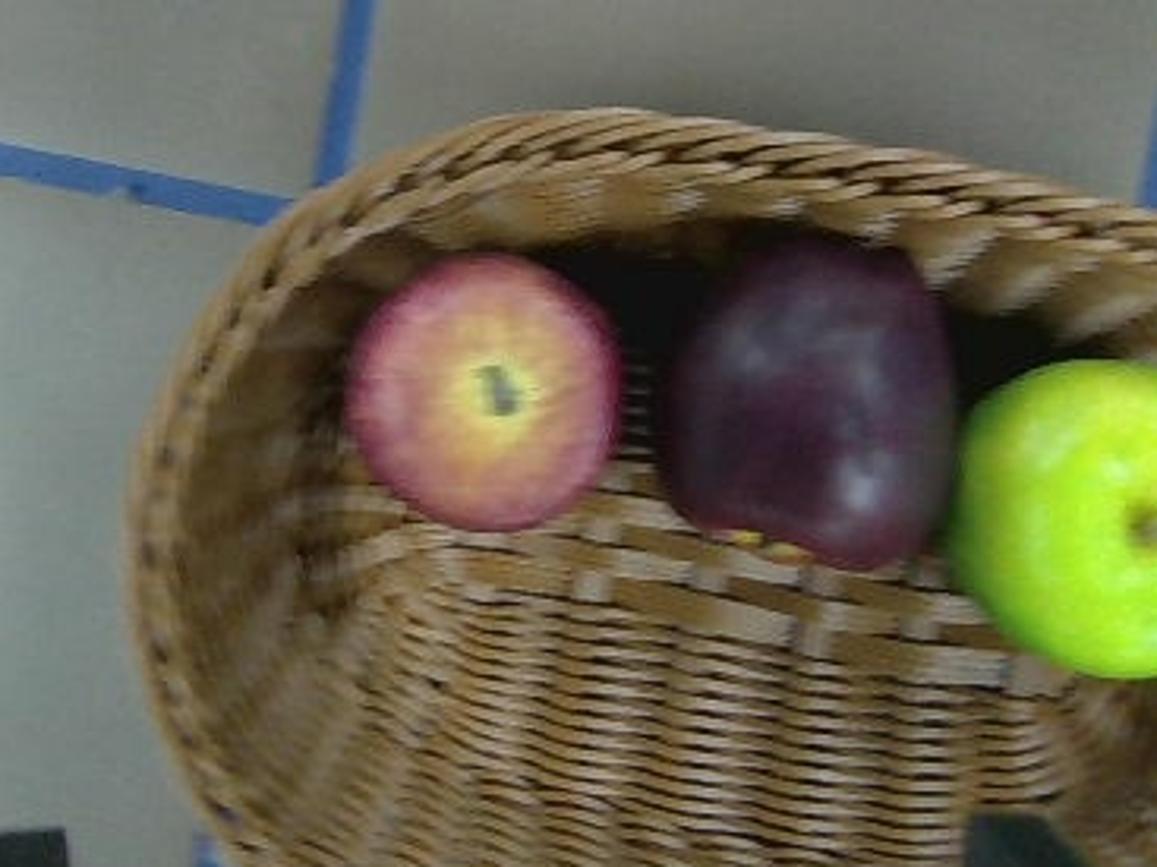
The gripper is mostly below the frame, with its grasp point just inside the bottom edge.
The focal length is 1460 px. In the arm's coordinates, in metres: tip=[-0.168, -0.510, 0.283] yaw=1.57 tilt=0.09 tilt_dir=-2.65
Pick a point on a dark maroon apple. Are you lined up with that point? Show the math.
Dark maroon apple: at (811, 376)
Going straight down, the gripper lands at: (490, 537)
Offset right in the image ≈ 0.078 m
Offset up in the image ≈ 0.040 m
Image right, in the arm's axes = (cos(yaw), sin(yaw)) = (cos(1.57), sin(1.57)) = (0.001, 1.000)
Image up, in the arm's axes = (-sin(yaw), cos(yaw)) = (-1.000, 0.001)
Move = offset right × image right + offset up × image up = 0.078 × (0.001, 1.000) + 0.040 × (-1.000, 0.001) = (-0.040, 0.078) m
New position = tip + move = (-0.168, -0.510) + (-0.040, 0.078) = (-0.208, -0.432) m
Distance to move = √((-0.040)² + 0.078²) = 0.088 m
Lined up (within 0.02 m)? 0.088 ≥ 0.02, so no
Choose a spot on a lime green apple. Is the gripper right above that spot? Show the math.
Lime green apple: at (1120, 524)
Going straight down, the gripper lands at: (490, 537)
Offset right in the image ≈ 0.151 m
Offset up in the image ≈ 0.002 m
Image right, in the arm's axes = (cos(yaw), sin(yaw)) = (cos(1.57), sin(1.57)) = (0.001, 1.000)
Image up, in the arm's axes = (-sin(yaw), cos(yaw)) = (-1.000, 0.001)
Move = offset right × image right + offset up × image up = 0.151 × (0.001, 1.000) + 0.002 × (-1.000, 0.001) = (-0.002, 0.151) m
New position = tip + move = (-0.168, -0.510) + (-0.002, 0.151) = (-0.170, -0.359) m
Distance to move = √((-0.002)² + 0.151²) = 0.151 m
Lined up (within 0.02 m)? 0.151 ≥ 0.02, so no
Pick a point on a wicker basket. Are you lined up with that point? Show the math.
Wicker basket: at (616, 777)
Going straight down, the gripper lands at: (490, 537)
Offset right in the image ≈ 0.036 m
Offset up in the image ≈ -0.081 m
Image right, in the arm's axes = (cos(yaw), sin(yaw)) = (cos(1.57), sin(1.57)) = (0.001, 1.000)
Image up, in the arm's axes = (-sin(yaw), cos(yaw)) = (-1.000, 0.001)
Move = offset right × image right + offset up × image up = 0.036 × (0.001, 1.000) + (-0.081) × (-1.000, 0.001) = (0.081, 0.036) m
New position = tip + move = (-0.168, -0.510) + (0.081, 0.036) = (-0.087, -0.474) m
Distance to move = √(0.081² + 0.036²) = 0.089 m
Lined up (within 0.02 m)? 0.089 ≥ 0.02, so no
